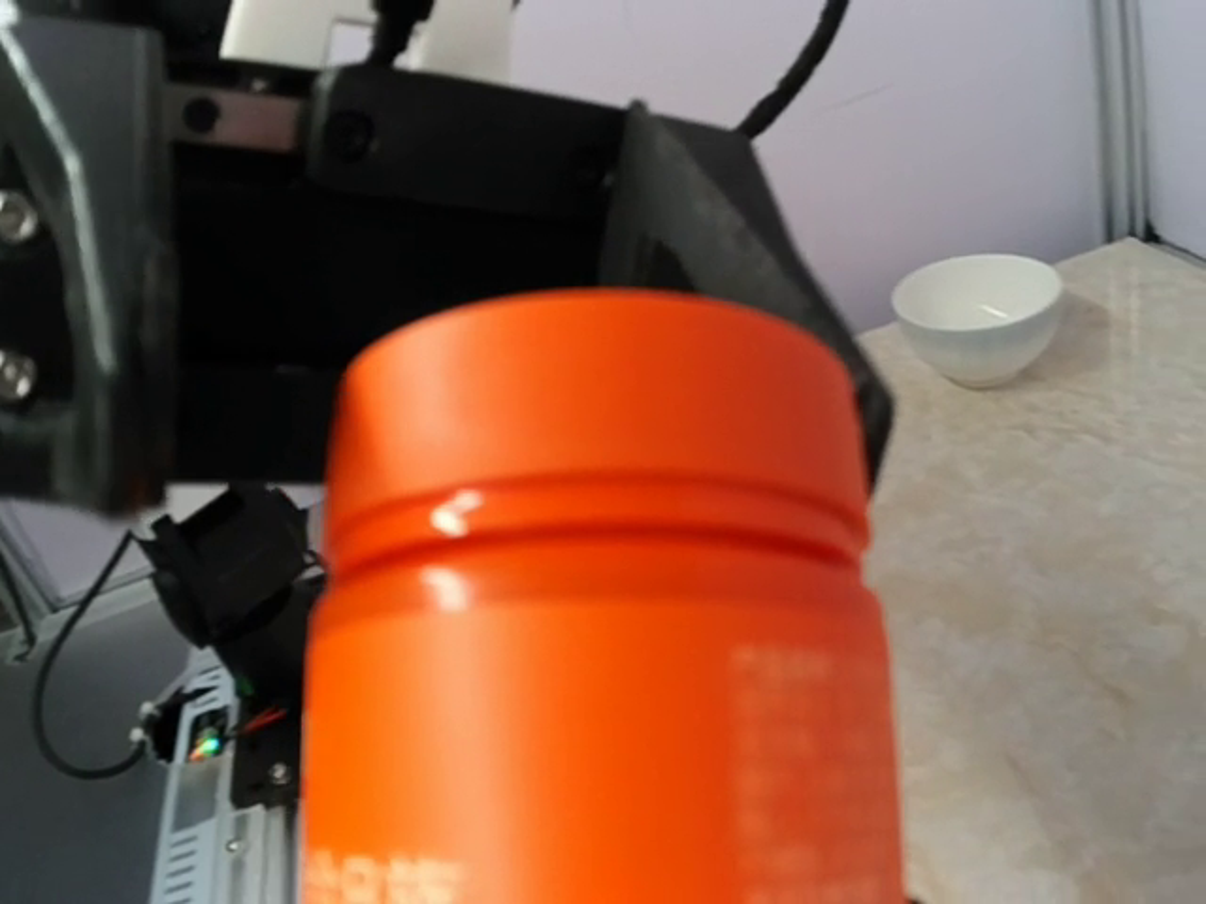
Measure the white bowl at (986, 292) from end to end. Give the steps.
Real size ≈ 10.6 cm
Edge pixels: (899, 321), (1058, 321)
Size in the image = 1058 - 899 = 159 px
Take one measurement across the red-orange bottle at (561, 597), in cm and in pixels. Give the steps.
Real size ≈ 4.4 cm
Edge pixels: (326, 597), (871, 597)
Size in the image = 871 - 326 = 545 px
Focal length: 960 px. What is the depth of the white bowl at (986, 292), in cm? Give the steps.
Depth = focal length * real size / size in the image = 960 * 10.6 / 159 = 64.0 cm
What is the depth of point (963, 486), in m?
0.569
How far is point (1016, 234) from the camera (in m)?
0.821
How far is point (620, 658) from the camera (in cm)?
6.1
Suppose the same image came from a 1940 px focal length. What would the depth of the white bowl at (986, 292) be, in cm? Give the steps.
Depth = focal length * real size / size in the image = 1940 * 10.6 / 159 = 129.3 cm
